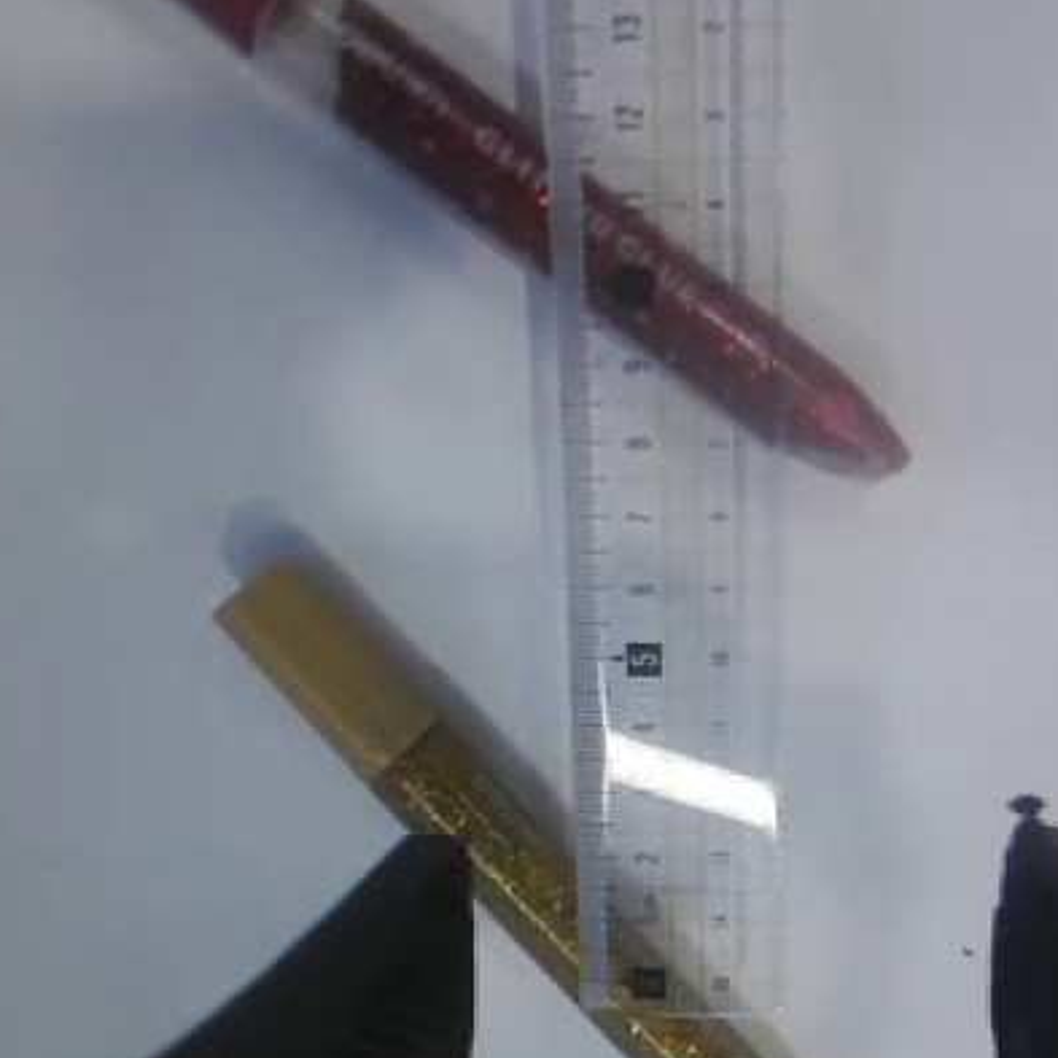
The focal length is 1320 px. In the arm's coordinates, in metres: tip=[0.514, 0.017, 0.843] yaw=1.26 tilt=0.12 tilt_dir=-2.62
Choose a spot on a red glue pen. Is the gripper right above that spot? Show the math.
Red glue pen: at (464, 144)
Going straight down, the gripper lands at: (773, 647)
Error right in the image ≈ -0.040 m
Error up in the image ≈ 0.069 m
Image right, in the arm's axes = (cos(yaw), sin(yaw)) = (cos(1.26), sin(1.26)) = (0.306, 0.952)
Image up, in the arm's axes = (-sin(yaw), cos(yaw)) = (-0.952, 0.306)
Move = error right * image right + error up * image up = -0.040 * (0.306, 0.952) + 0.069 * (-0.952, 0.306) = (-0.078, -0.017) m
Target = tip + move = (0.514, 0.017) + (-0.078, -0.017) = (0.436, 0.000) m
Distance to move = sqrt((-0.078)^2 + (-0.017)^2) = 0.080 m
Lined up (within 0.02 m)? 0.080 >= 0.02, so no
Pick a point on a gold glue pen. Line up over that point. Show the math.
Gold glue pen: at (520, 862)
Going straight down, the gripper lands at: (773, 647)
Error right in the image ≈ -0.035 m
Error up in the image ≈ -0.030 m
Image right, in the arm's axes = (cos(yaw), sin(yaw)) = (cos(1.26), sin(1.26)) = (0.306, 0.952)
Image up, in the arm's axes = (-sin(yaw), cos(yaw)) = (-0.952, 0.306)
Move = error right * image right + error up * image up = -0.035 * (0.306, 0.952) + (-0.030) * (-0.952, 0.306) = (0.018, -0.043) m
Target = tip + move = (0.514, 0.017) + (0.018, -0.043) = (0.532, -0.026) m
Distance to move = sqrt(0.018^2 + (-0.043)^2) = 0.047 m
Lined up before moving (within 0.02 m)? 0.047 >= 0.02, so no
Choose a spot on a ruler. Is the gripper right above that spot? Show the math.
Ruler: at (668, 485)
Going straight down, the gripper lands at: (773, 647)
Error right in the image ≈ -0.015 m
Error up in the image ≈ 0.025 m
Image right, in the arm's axes = (cos(yaw), sin(yaw)) = (cos(1.26), sin(1.26)) = (0.306, 0.952)
Image up, in the arm's axes = (-sin(yaw), cos(yaw)) = (-0.952, 0.306)
Move = error right * image right + error up * image up = -0.015 * (0.306, 0.952) + 0.025 * (-0.952, 0.306) = (-0.028, -0.007) m
Target = tip + move = (0.514, 0.017) + (-0.028, -0.007) = (0.486, 0.010) m
Distance to move = sqrt((-0.028)^2 + (-0.007)^2) = 0.029 m
Lined up (within 0.02 m)? 0.029 >= 0.02, so no
